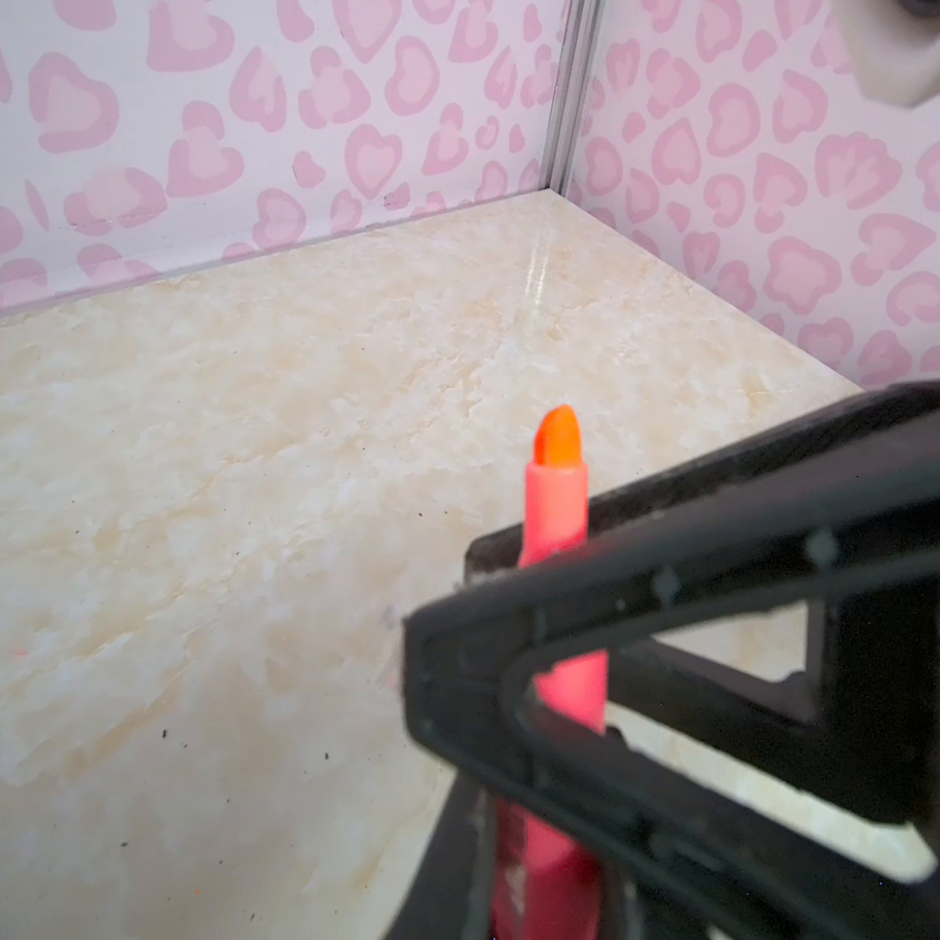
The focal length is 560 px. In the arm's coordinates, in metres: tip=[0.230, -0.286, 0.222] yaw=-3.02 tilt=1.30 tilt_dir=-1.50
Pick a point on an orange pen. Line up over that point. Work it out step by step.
Orange pen: pixel (544, 892)
Where the gripper would land: (538, 763)
Offset right in the image ~ -0.002 m
Offset up in the image ~ -0.020 m
Image right, in the arm's axes = (cos(yaw), sin(yaw)) = (cos(-3.02), sin(-3.02)) = (-0.993, -0.121)
Image up, in the arm's axes = (-sin(yaw), cos(yaw)) = (0.121, -0.993)
Move = offset right * image right + offset up * image up = -0.002 * (-0.993, -0.121) + (-0.020) * (0.121, -0.993) = (0.000, 0.020) m
New position = tip + move = (0.230, -0.286) + (0.000, 0.020) = (0.230, -0.266) m
Distance to move = sqrt(0.000**2 + 0.020**2) = 0.02000 m
Lined up to begin with (within 0.02 m)? 0.02000 >= 0.02, so no
